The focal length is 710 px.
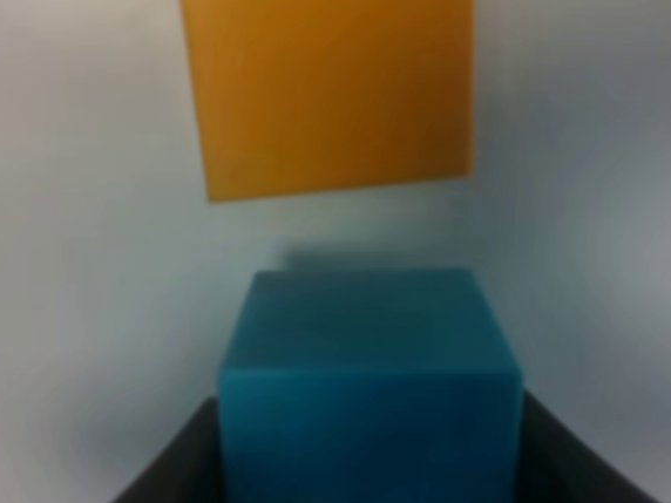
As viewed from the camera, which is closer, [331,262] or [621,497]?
[621,497]

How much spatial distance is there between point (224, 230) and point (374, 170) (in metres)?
0.039

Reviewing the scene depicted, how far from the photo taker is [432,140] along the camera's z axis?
0.368 ft

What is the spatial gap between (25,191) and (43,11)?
33 mm

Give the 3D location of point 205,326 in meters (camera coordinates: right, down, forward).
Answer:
(-0.026, 0.015, 0.145)

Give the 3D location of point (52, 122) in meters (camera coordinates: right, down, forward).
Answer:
(-0.052, -0.024, 0.132)

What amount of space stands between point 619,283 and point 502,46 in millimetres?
57

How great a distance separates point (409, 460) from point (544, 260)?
65 mm

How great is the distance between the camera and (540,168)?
0.144 metres

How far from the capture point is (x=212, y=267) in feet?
0.462

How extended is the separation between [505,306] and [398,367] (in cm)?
6.1

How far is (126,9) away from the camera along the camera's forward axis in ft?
0.422

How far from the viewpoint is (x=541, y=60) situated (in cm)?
13.8

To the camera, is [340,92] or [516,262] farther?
[516,262]

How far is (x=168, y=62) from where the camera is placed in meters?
0.131

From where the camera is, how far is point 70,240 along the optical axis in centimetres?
13.6

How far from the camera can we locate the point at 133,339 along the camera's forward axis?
0.144 meters

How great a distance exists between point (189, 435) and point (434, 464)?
0.120 ft

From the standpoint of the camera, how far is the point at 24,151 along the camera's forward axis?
133 mm

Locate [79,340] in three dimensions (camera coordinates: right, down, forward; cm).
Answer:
(-5.1, 1.8, 14.2)

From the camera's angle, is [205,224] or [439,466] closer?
[439,466]
